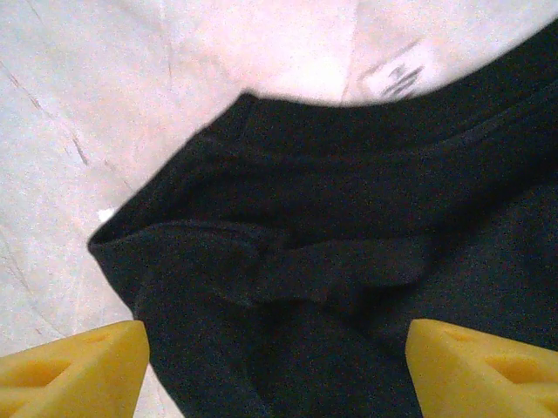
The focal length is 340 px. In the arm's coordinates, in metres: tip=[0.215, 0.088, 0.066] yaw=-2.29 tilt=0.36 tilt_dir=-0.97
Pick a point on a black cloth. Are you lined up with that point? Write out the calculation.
Black cloth: at (277, 259)
Spot straight below the gripper: (266, 290)
Error right in the picture ≈ 0.004 m
Error up in the picture ≈ 0.012 m
Picture right, in the arm's axes = (cos(yaw), sin(yaw)) = (cos(-2.29), sin(-2.29)) = (-0.659, -0.752)
Picture up, in the arm's axes = (-sin(yaw), cos(yaw)) = (0.752, -0.659)
Move = error right · picture right + error up · picture up = 0.004 · (-0.659, -0.752) + 0.012 · (0.752, -0.659) = (0.006, -0.011) m
Target = tip + move = (0.215, 0.088) + (0.006, -0.011) = (0.221, 0.077) m
Distance to move = √(0.006² + (-0.011)²) = 0.013 m
Lined up (within 0.02 m)? 0.013 < 0.02, so yes
